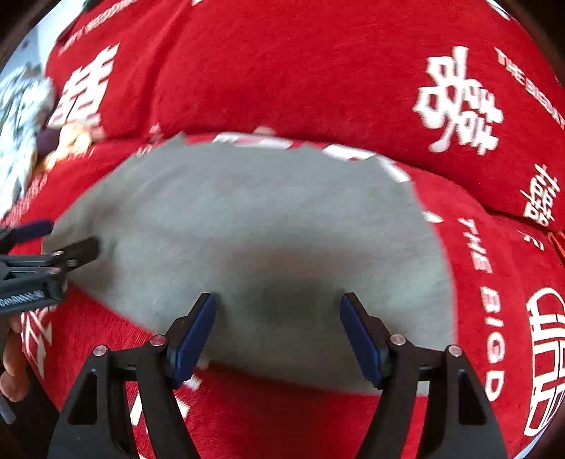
Does the gap between the lens and the spot at pixel <392, 100> exceed 60cm? Return a boolean. Answer: False
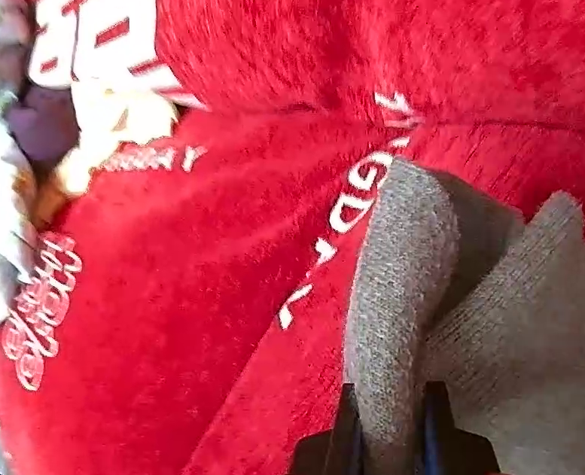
Does the gap between the lens and the spot at pixel <309, 31> exceed 40cm? Return a boolean. Answer: False
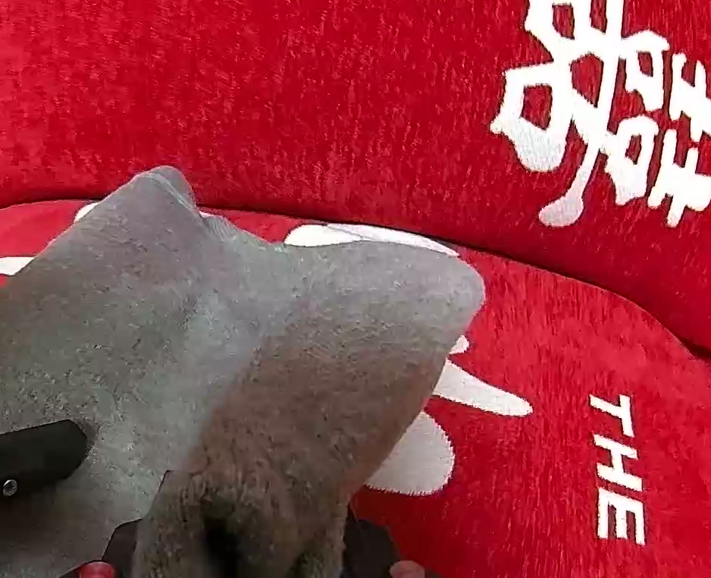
Does the gap between the lens and the spot at pixel <466, 391> exceed 50cm? Return a boolean. Answer: False
